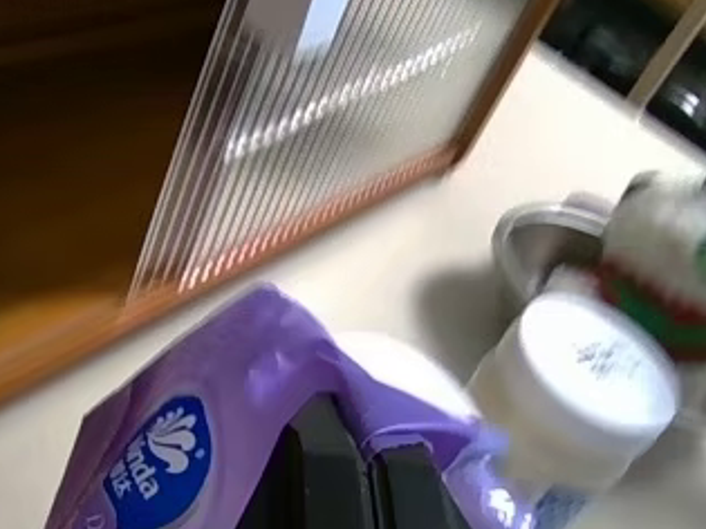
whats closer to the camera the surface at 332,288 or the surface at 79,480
The surface at 79,480.
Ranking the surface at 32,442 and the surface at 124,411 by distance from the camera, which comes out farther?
The surface at 32,442.
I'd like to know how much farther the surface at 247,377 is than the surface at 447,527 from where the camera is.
~4.6 centimeters.
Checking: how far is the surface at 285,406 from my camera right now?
~12.2 centimeters.
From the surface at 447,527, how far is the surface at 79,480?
~8.2 centimeters.
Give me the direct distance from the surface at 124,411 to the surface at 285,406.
~3.3 centimeters.
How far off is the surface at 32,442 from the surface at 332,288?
~19.2 centimeters.
